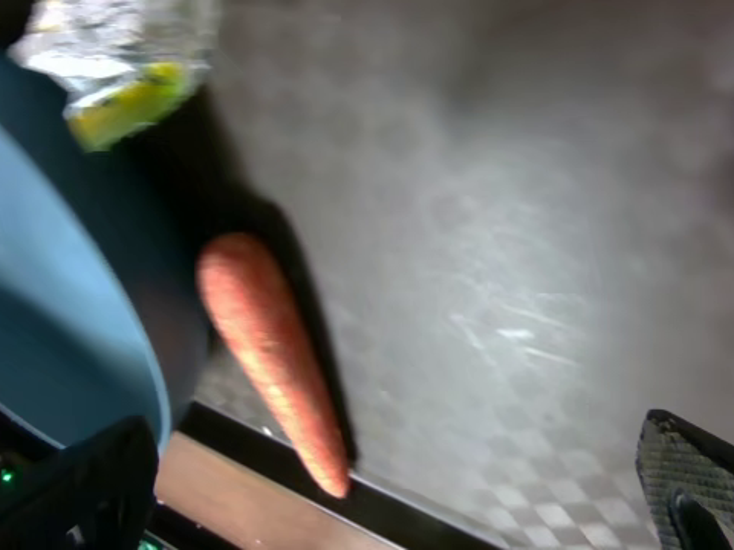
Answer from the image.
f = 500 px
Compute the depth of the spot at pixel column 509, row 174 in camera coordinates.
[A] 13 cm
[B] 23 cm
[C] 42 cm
A
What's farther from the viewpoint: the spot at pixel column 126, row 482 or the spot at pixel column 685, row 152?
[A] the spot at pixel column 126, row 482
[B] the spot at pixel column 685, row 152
B
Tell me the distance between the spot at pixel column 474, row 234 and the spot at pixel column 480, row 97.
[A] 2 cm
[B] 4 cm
B
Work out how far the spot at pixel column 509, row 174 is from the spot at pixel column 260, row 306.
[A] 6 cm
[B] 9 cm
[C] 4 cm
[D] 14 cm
B
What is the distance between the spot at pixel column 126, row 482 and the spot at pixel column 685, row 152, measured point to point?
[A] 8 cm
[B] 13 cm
B
